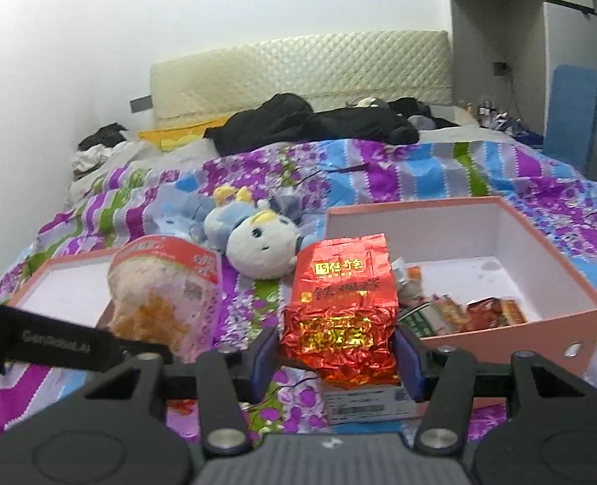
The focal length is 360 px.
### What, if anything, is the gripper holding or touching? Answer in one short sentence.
The gripper is holding a shiny red foil packet with gold lettering between its fingers.

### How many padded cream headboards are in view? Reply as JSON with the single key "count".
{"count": 1}

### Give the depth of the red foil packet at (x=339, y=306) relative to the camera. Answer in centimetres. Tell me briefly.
The red foil packet at (x=339, y=306) appears at a camera distance of 14.1 centimetres.

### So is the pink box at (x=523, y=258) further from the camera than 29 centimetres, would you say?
Yes.

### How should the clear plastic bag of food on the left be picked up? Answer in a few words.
Gently, without crushing the contents

